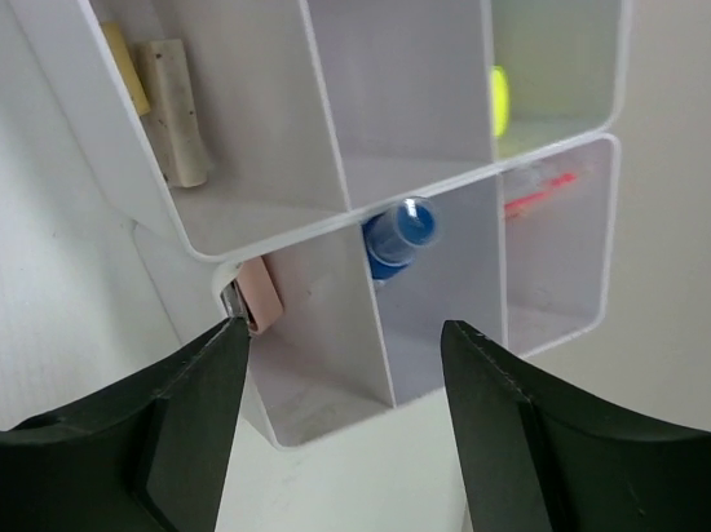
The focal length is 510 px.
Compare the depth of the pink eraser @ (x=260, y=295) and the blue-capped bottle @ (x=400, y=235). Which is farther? the pink eraser
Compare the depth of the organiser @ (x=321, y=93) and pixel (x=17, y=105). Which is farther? pixel (x=17, y=105)
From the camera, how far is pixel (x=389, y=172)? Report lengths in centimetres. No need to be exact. 18 centimetres
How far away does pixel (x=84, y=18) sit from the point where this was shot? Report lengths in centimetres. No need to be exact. 11 centimetres
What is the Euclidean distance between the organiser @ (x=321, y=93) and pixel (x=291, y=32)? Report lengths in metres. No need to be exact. 0.02 metres
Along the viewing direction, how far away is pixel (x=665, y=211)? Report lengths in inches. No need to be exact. 14 inches
